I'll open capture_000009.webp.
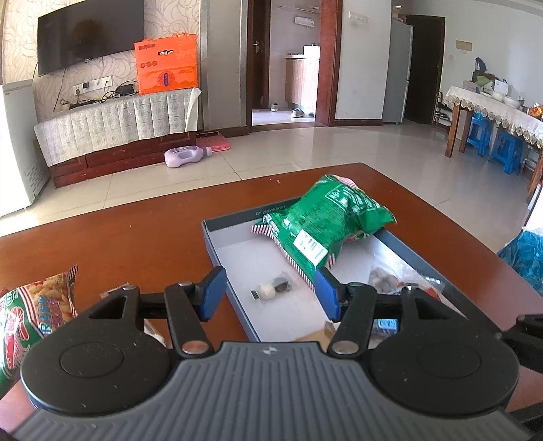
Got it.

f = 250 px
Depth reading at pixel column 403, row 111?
2.93 meters
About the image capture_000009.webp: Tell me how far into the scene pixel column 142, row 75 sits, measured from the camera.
1.27 meters
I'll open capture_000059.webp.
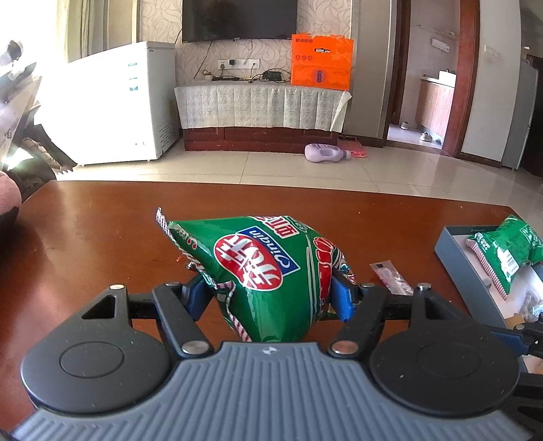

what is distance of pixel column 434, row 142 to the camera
2.55 meters
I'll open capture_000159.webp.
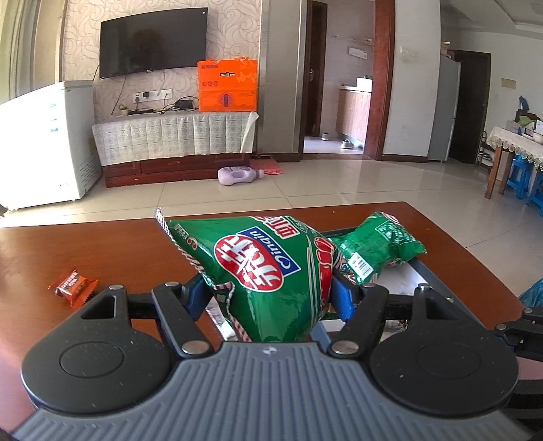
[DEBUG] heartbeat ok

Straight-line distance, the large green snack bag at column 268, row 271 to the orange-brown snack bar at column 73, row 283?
0.30 meters
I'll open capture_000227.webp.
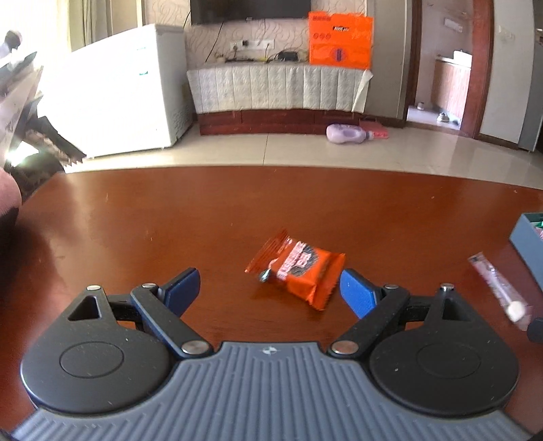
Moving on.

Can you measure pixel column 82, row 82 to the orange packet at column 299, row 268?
1.93 meters
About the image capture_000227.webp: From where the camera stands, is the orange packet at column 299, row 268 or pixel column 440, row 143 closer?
the orange packet at column 299, row 268
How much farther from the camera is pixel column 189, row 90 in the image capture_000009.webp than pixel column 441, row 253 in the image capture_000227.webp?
1.21 meters
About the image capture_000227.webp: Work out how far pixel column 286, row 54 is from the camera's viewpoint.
1.66 meters
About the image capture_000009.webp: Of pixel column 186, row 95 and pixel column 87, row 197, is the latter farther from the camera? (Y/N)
N
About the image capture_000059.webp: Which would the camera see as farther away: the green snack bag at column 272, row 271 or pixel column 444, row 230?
pixel column 444, row 230
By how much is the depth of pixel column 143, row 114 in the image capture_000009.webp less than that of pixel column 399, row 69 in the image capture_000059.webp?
1.28 meters
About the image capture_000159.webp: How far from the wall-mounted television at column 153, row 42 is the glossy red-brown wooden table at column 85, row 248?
1.91 meters
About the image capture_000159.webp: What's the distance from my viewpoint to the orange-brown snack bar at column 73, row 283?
0.24 meters
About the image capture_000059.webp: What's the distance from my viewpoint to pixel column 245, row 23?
1.54 meters
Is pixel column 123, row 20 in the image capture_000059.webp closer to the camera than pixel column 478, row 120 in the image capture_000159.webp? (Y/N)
Y
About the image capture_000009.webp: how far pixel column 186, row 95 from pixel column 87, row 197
0.90 meters
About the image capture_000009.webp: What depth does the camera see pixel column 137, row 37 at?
1.32 meters
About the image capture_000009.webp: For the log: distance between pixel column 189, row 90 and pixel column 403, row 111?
2.85 meters
